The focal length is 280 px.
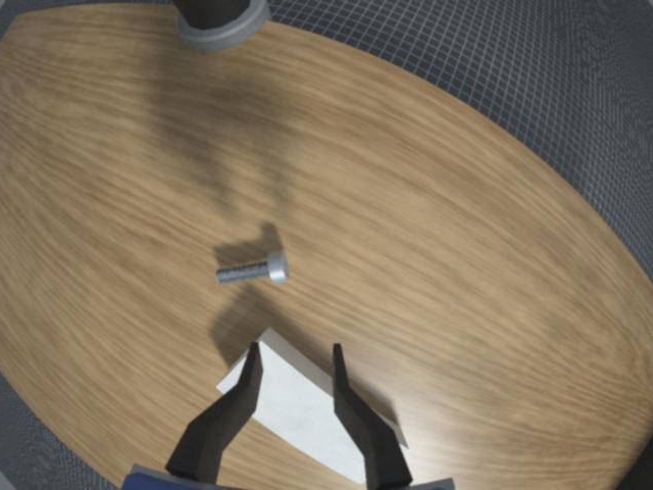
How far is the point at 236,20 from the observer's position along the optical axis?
184 mm

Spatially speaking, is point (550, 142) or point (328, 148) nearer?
point (328, 148)

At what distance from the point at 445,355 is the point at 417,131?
18.6 cm

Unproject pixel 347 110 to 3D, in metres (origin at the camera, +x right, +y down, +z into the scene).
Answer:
(0.017, -0.105, 0.207)

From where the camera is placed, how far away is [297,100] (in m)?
0.207

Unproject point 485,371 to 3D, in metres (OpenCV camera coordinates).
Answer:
(0.146, 0.114, 0.215)

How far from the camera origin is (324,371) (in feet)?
0.702

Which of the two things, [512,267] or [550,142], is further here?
[550,142]

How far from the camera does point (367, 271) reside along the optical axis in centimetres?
21.1

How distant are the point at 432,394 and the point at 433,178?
0.183 m

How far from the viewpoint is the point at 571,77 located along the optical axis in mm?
829

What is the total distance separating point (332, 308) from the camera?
0.212m

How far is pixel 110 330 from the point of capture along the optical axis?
212 mm

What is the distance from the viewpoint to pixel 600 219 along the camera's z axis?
0.212m

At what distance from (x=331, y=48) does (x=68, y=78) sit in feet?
1.051

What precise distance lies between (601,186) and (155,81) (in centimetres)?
155.8

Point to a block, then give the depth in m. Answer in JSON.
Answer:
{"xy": [303, 406], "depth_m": 0.183}

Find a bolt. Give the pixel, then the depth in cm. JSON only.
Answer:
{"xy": [257, 270], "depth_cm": 19.5}
